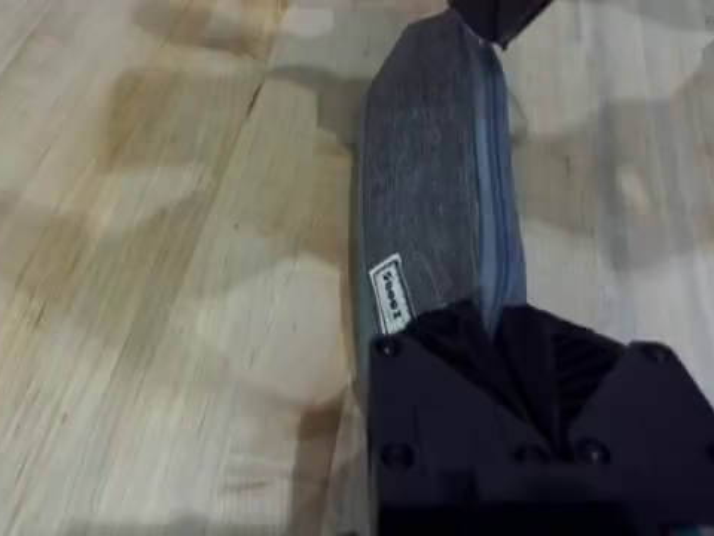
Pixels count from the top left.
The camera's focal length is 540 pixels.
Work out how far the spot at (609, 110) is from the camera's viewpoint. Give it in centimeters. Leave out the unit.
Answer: 40.3
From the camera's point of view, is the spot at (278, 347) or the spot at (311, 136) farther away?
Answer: spot at (311, 136)
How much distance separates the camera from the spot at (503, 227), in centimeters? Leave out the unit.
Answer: 21.8
